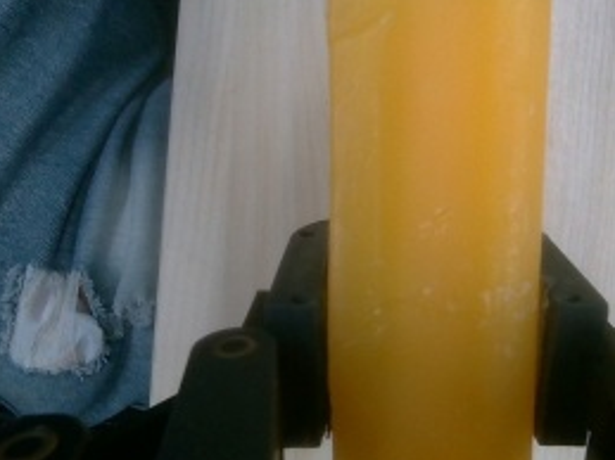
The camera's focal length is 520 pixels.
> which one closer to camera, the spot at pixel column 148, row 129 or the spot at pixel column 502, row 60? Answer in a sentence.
The spot at pixel column 502, row 60 is the nearer one.
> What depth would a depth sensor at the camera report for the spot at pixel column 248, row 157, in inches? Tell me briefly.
The depth is 7.3 inches.
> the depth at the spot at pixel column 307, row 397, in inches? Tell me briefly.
It's 3.0 inches away.
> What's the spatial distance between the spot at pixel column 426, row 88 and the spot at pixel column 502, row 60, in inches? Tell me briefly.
I get 0.4 inches.
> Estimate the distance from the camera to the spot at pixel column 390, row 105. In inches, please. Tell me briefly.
2.6 inches, roughly.
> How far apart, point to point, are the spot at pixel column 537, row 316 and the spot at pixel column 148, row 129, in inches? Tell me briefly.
8.2 inches
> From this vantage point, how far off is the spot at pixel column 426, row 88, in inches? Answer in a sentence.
The spot at pixel column 426, row 88 sits about 2.5 inches away.
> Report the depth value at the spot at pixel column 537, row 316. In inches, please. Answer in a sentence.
The spot at pixel column 537, row 316 sits about 2.8 inches away.
